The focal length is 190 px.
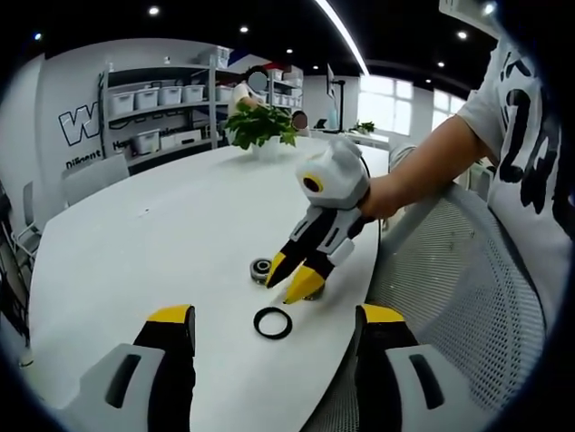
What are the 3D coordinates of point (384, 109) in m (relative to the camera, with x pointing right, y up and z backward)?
(2.638, 2.889, -4.144)

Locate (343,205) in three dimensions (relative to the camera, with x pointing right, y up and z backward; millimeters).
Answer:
(65, 12, -219)

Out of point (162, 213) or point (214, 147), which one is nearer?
point (162, 213)

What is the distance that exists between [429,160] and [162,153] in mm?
2393

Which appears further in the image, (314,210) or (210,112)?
(210,112)

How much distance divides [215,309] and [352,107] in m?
5.67

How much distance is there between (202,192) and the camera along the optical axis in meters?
0.57

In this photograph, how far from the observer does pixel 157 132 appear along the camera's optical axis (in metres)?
1.70

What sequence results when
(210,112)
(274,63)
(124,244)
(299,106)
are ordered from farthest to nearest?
(299,106) > (274,63) > (210,112) > (124,244)

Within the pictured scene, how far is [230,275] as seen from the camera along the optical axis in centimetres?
28.5

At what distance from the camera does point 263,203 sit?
1.672ft

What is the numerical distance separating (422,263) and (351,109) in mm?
5540

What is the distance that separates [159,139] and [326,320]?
2500 millimetres

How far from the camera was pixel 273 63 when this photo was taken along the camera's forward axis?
3259 millimetres

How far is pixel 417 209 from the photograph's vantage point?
310mm

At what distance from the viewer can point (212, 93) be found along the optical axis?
77.77 inches

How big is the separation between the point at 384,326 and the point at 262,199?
1.573ft

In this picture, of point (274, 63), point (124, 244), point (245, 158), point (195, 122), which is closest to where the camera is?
point (124, 244)

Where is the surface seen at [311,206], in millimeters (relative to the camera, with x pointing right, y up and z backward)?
(35, 14, -279)

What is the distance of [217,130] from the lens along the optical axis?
2.43 metres

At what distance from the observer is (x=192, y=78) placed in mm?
2036

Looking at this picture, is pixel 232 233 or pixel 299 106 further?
pixel 299 106

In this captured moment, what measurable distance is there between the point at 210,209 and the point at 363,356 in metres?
0.48
